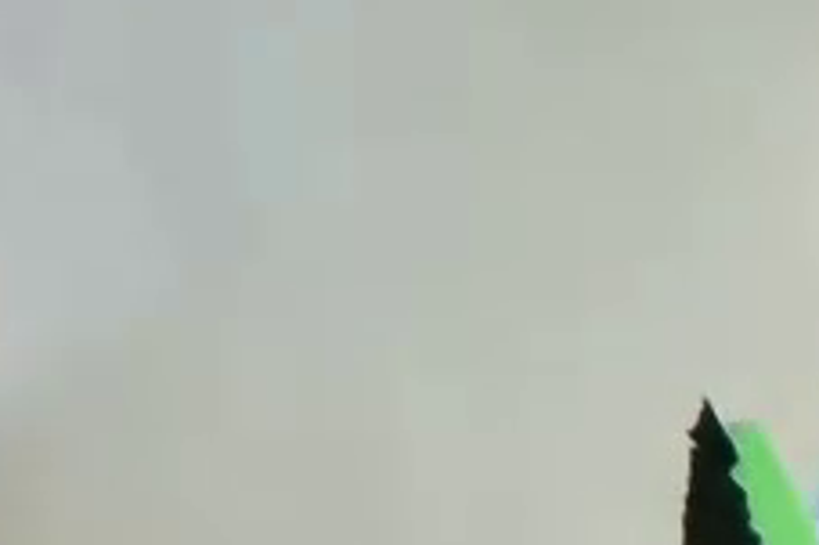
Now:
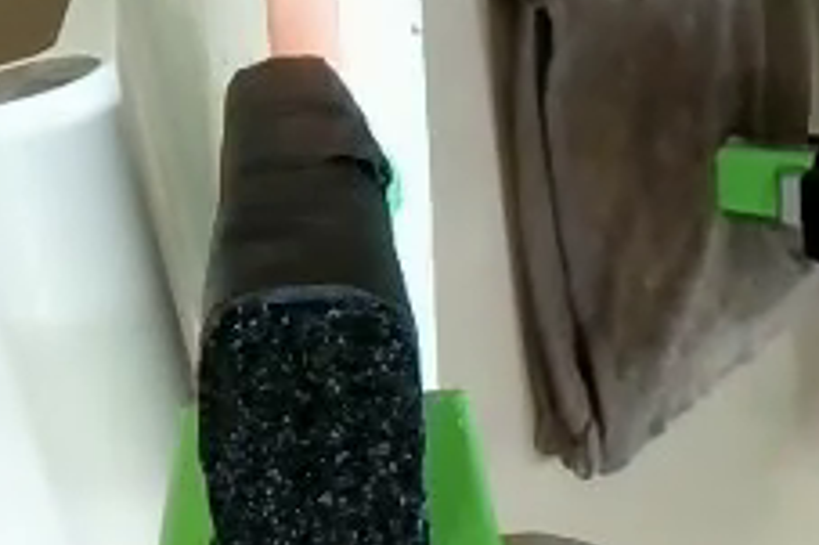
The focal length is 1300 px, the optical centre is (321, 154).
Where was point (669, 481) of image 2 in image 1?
out of view
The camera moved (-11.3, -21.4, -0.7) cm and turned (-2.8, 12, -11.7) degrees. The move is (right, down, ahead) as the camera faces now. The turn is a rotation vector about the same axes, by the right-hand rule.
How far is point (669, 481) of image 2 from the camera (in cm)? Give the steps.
Same point in image 1: out of view, so can't triangulate
Depth ≈ 44.3 cm
